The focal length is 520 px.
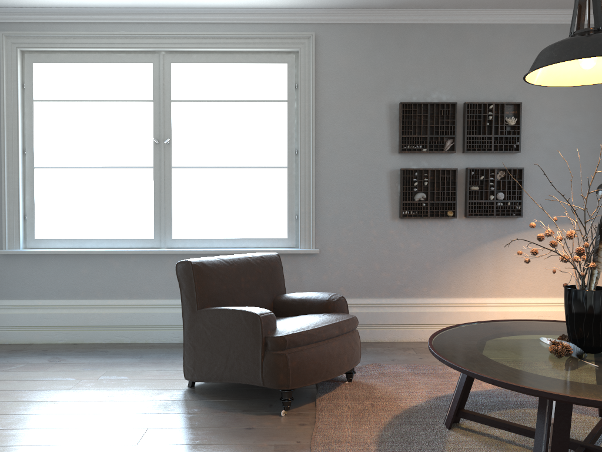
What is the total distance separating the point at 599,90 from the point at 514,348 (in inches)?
122

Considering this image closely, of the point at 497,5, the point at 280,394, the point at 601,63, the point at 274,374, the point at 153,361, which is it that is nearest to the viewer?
the point at 601,63

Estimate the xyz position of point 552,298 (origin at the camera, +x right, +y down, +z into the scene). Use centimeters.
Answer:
(212, 64, 439)

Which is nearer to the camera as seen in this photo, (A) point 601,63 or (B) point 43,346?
(A) point 601,63

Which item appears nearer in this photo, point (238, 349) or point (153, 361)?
point (238, 349)

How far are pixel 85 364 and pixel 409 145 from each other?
9.82ft

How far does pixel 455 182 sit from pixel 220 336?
7.90 ft

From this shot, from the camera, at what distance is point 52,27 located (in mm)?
4305

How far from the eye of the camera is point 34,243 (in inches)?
172

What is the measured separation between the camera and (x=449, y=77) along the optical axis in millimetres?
4357

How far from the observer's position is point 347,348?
3033mm

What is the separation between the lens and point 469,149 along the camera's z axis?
4.35 meters

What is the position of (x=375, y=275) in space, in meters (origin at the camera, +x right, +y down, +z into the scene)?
(0.63, 0.44, 4.38)

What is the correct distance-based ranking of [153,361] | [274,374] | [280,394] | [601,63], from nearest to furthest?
[601,63], [274,374], [280,394], [153,361]

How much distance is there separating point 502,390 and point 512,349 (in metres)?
0.96

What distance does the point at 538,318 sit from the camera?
14.3 ft

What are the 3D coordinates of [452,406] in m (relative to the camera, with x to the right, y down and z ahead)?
(0.75, 0.91, 2.57)

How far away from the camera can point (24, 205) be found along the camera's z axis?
438 centimetres

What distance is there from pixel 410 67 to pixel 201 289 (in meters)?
2.57

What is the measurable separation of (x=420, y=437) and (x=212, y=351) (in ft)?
4.05

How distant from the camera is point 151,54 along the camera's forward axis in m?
4.35

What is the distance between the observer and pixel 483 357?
6.98 feet

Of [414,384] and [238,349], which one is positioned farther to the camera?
[414,384]
